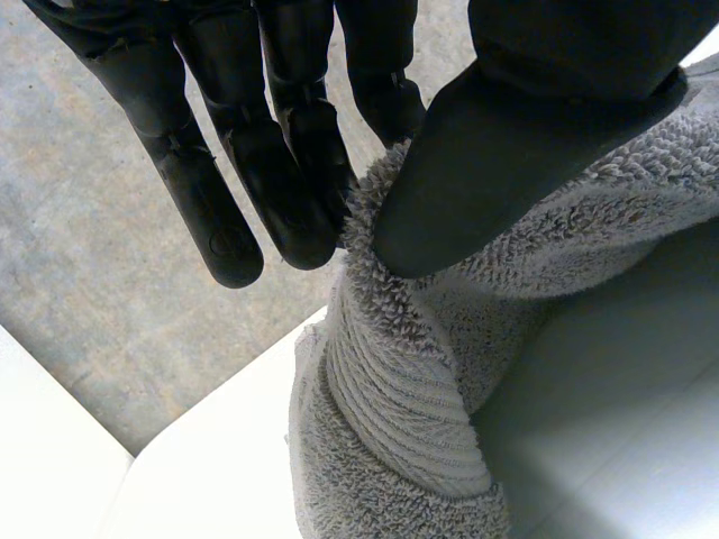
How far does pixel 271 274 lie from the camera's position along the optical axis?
688 mm

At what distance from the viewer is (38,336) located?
621 millimetres

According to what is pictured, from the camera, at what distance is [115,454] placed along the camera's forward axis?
61.9 cm

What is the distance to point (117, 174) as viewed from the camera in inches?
24.33

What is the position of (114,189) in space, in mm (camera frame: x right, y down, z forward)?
(-349, -119, 619)

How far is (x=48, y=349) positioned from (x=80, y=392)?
76mm

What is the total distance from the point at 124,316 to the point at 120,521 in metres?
0.28

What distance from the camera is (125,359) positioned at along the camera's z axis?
2.138ft

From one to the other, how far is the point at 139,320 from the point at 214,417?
0.19 m

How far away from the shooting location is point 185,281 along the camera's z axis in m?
0.66

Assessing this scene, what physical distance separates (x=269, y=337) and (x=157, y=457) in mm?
223

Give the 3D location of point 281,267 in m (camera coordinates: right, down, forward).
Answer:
(-0.124, -0.009, 0.691)

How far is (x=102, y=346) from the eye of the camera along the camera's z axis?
2.106 ft

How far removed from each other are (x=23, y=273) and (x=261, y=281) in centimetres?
32.4

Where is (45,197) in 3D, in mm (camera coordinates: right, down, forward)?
(-433, -105, 600)

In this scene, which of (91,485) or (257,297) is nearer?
(91,485)

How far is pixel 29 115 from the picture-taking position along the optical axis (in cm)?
58.2

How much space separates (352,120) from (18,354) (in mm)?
580

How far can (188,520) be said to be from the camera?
1.313 ft

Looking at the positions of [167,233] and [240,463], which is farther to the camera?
[167,233]
